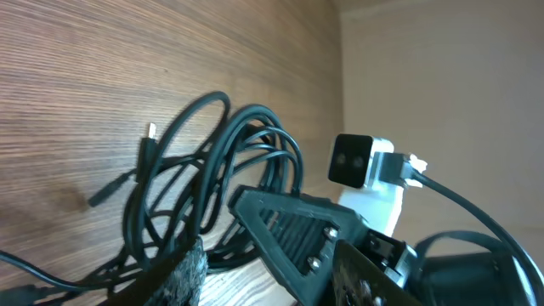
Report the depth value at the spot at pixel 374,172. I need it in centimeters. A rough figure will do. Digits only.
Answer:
20
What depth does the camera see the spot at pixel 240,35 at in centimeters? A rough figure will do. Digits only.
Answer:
41
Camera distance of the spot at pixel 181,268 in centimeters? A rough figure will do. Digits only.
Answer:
7
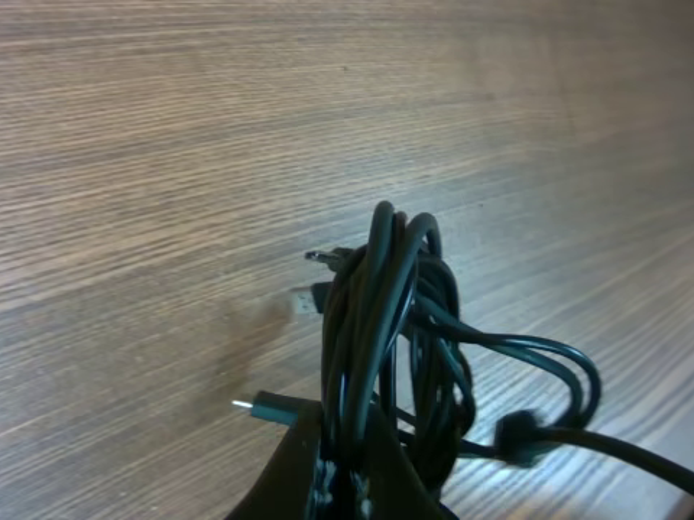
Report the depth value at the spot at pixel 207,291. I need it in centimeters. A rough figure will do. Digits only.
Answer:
23
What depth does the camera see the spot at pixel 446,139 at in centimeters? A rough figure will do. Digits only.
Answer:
32
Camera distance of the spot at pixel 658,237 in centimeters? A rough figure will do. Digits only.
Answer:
45
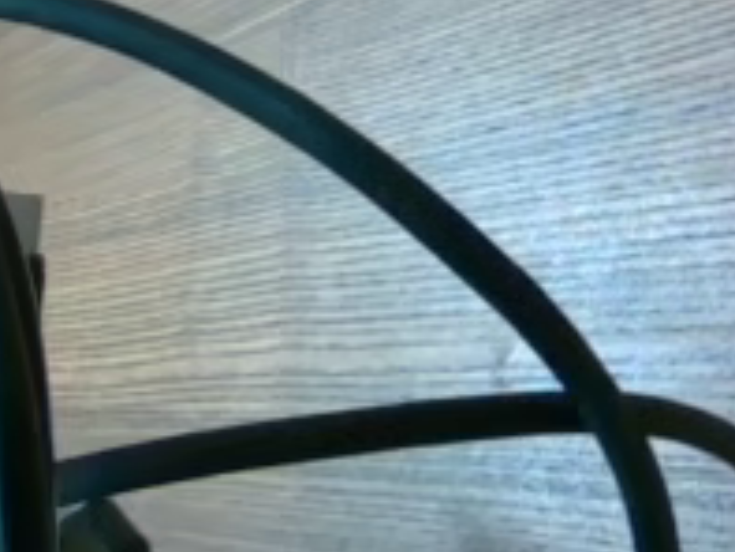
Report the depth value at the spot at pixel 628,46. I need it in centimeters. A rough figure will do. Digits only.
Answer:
25
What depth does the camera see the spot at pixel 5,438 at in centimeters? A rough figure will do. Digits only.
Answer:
7
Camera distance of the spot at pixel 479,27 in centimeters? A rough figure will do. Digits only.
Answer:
27
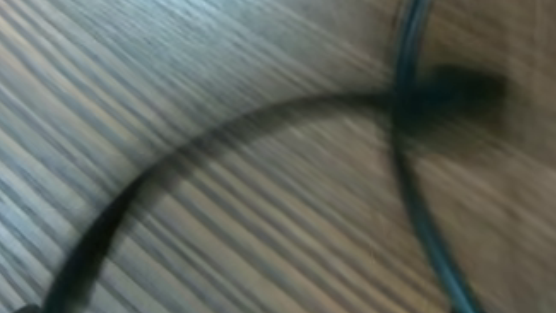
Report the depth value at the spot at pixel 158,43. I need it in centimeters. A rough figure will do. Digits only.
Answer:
18
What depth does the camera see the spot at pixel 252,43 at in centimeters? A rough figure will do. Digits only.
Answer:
17
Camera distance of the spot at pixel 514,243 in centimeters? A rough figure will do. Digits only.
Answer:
15
